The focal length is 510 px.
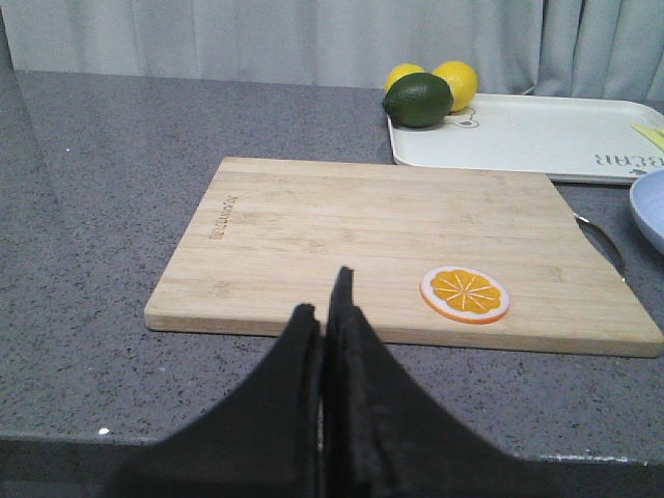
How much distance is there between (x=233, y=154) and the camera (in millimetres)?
572

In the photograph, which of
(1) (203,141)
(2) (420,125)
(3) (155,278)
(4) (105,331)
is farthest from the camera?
(2) (420,125)

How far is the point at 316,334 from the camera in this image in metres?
0.12

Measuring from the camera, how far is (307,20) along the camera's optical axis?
2.501 ft

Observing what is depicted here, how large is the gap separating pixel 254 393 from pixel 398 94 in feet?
1.94

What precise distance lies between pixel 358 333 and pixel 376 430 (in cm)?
3.4

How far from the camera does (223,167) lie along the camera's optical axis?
1.641 feet

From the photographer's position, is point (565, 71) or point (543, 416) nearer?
point (543, 416)

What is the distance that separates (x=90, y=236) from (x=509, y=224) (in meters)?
0.35

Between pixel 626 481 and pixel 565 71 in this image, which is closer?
pixel 626 481

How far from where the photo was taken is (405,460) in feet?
0.20

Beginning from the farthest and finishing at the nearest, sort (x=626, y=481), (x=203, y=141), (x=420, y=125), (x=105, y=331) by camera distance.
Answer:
(x=420, y=125)
(x=203, y=141)
(x=105, y=331)
(x=626, y=481)

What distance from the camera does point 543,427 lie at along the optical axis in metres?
0.28

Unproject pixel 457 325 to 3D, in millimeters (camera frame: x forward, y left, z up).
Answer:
(323, -79, -63)

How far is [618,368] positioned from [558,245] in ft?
0.38

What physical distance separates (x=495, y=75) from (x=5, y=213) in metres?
0.69

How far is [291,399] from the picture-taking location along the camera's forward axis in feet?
0.25

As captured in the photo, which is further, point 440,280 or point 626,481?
point 440,280

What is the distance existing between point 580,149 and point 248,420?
2.097 feet

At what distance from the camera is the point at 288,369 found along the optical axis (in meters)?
0.09

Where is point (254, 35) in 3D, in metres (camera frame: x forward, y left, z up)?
(0.772, 0.118, 0.287)

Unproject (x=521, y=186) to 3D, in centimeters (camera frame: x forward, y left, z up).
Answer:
(49.5, -18.2, 3.8)

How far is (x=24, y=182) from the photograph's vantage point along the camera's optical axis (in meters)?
0.49
